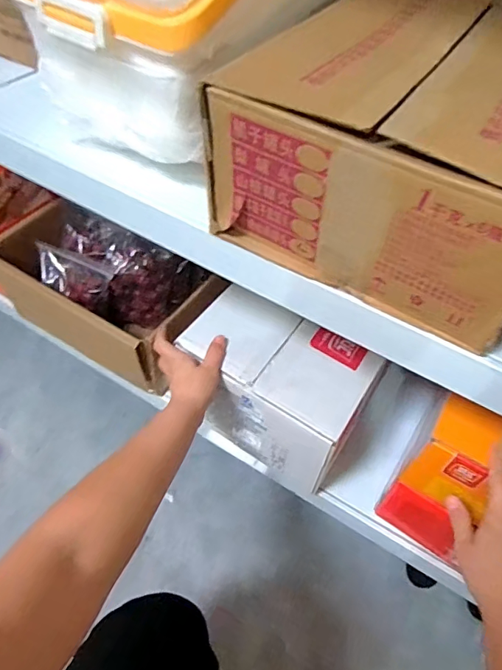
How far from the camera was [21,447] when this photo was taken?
3.387ft

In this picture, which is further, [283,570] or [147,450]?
[283,570]

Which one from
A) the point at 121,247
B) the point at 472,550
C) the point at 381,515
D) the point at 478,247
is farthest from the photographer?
the point at 121,247

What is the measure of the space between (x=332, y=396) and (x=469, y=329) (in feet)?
0.885

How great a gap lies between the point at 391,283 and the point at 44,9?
14.48 inches

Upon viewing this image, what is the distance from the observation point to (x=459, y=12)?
440 mm

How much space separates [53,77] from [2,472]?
82.1 cm

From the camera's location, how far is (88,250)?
0.851m

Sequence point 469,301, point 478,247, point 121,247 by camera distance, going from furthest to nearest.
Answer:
1. point 121,247
2. point 469,301
3. point 478,247

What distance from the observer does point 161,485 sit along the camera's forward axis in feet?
1.585

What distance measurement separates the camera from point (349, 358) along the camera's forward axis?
0.638 meters

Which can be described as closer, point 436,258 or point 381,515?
point 436,258

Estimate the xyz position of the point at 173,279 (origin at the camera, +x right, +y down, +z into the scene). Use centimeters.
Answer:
(-14.1, -10.4, 87.3)

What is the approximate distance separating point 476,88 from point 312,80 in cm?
12.7

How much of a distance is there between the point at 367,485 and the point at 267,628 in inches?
13.55

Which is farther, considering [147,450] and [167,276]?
[167,276]

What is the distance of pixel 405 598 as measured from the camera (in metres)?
0.864

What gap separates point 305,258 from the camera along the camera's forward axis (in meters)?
0.404

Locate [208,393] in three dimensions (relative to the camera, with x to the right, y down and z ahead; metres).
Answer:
(-0.052, 0.073, 0.591)

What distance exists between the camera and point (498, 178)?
27.2 cm

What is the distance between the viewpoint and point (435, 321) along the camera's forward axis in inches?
14.67

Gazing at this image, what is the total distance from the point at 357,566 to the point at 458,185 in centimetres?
80.4

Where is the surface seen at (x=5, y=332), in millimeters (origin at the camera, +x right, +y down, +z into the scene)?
(-647, -10, 1271)
